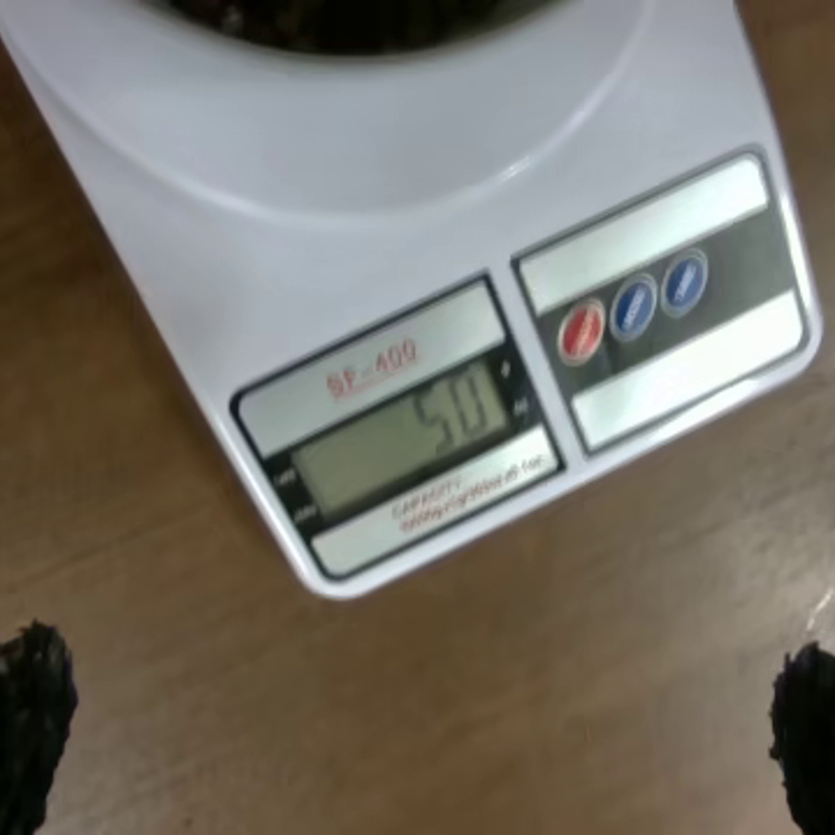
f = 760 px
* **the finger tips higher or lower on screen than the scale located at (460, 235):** Lower.
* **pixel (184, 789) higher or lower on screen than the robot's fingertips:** Lower.
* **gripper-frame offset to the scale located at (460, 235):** 6 millimeters right, 34 millimeters up, 105 millimeters forward.
